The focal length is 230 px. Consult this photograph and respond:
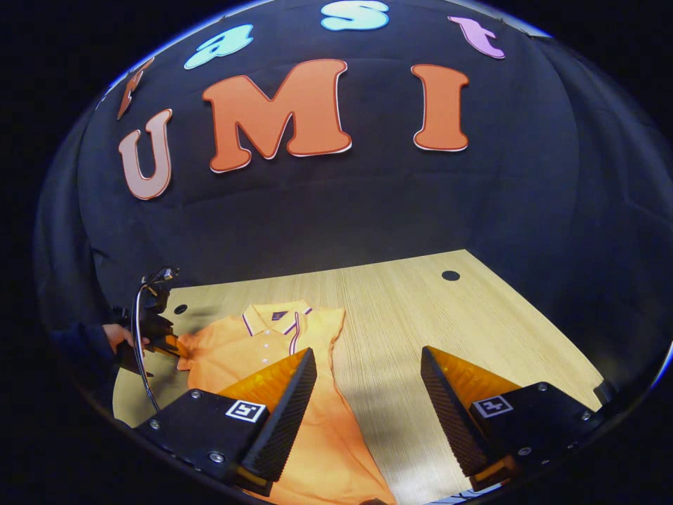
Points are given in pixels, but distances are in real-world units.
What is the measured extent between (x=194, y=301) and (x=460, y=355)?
2.339ft

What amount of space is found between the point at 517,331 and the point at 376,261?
1.468 ft

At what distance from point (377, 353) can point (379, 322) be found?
0.09m

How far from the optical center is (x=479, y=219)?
0.59 meters

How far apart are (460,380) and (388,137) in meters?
0.54

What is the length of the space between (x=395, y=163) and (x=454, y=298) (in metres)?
0.39

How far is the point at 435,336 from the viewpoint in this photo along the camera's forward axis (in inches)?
14.75

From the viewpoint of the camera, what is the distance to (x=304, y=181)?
512mm

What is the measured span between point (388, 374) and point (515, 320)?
1.004 feet

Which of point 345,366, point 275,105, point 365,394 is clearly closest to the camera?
point 365,394

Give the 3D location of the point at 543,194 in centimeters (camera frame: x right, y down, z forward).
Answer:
(68.4, -23.3, 48.5)

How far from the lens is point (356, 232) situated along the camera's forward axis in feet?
1.98

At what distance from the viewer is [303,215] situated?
1.856ft

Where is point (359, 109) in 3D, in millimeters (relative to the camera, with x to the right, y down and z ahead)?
(40, -372, 412)

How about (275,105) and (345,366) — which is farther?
(275,105)

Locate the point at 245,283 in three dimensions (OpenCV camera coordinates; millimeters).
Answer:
(-284, 107, 651)

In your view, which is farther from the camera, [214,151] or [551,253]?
[551,253]

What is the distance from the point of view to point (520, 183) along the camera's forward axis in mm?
496

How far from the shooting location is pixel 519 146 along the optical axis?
429mm

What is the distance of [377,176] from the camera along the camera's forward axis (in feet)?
1.68

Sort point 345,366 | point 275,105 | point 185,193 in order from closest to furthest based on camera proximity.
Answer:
1. point 345,366
2. point 275,105
3. point 185,193

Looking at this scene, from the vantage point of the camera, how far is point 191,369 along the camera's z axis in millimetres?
336

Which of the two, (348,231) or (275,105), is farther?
(348,231)
